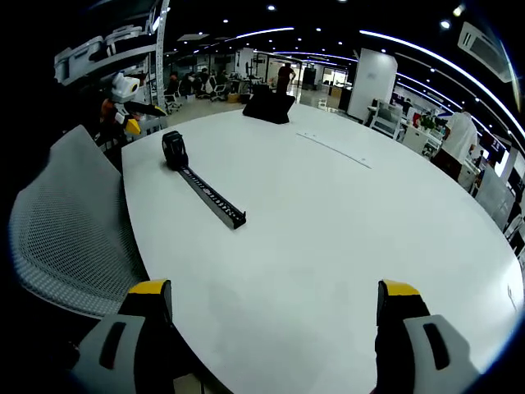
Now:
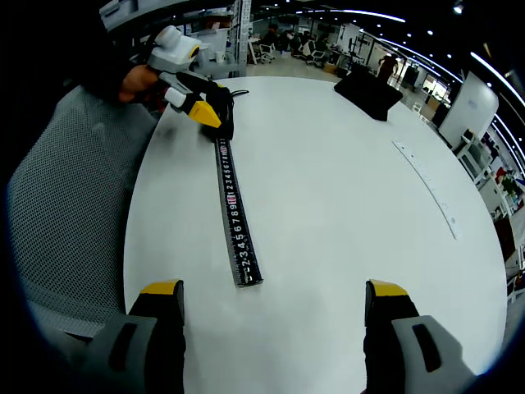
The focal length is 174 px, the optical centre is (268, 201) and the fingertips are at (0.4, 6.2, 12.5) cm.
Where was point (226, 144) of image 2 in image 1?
[187, 168]
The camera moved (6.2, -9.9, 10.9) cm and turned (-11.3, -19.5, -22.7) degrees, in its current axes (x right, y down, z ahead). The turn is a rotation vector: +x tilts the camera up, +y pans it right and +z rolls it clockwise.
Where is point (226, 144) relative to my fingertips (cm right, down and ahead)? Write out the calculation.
Match in image 1: (187, 168)
Lens distortion: too large to triangulate
Depth by eye ~ 26.5 cm
Right of the camera ~ -6.8 cm
Down from the camera ~ -9.3 cm
From the fingertips = (right, down, depth) - fingertips = (-6.8, -9.3, 26.5) - (0.4, 6.2, 12.5) = (-7.2, -15.5, 14.0) cm
Would the fingertips close on that exact spot? no
